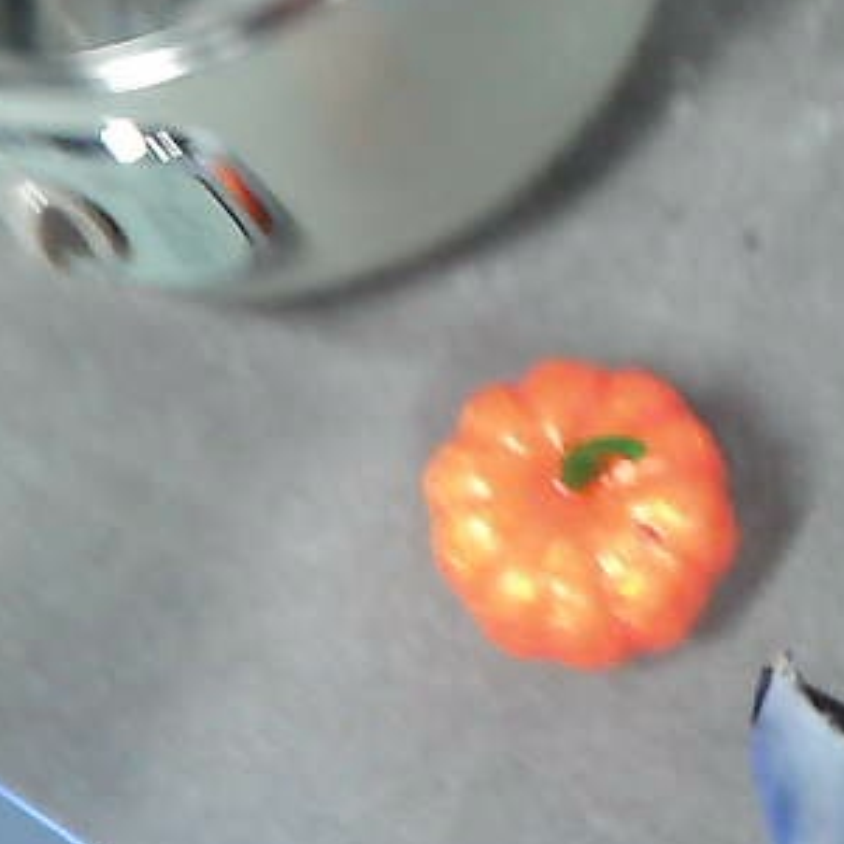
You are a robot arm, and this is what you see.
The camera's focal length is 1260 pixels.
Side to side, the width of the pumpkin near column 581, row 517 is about 0.077 metres.
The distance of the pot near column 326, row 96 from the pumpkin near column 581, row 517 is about 0.124 metres.
